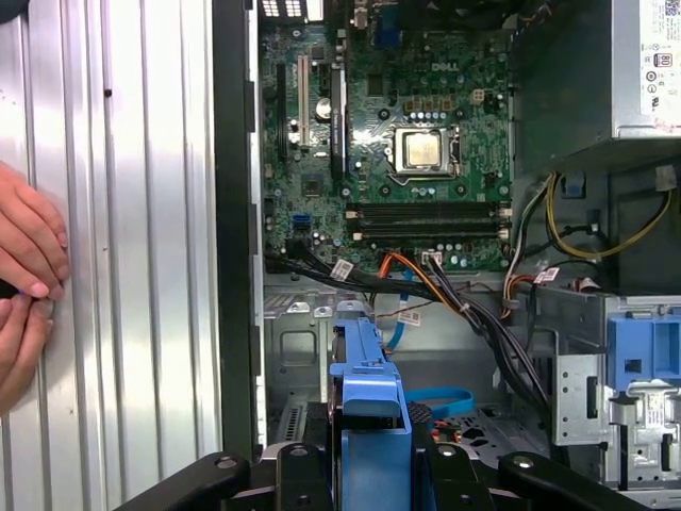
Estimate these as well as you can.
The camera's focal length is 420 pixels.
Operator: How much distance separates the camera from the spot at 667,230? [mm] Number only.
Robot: 353
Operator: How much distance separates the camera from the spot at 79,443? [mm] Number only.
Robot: 432
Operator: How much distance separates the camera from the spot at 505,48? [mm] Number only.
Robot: 419
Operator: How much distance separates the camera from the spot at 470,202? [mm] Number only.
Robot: 417
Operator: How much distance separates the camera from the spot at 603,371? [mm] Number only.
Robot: 278
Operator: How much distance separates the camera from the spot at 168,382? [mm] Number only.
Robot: 435
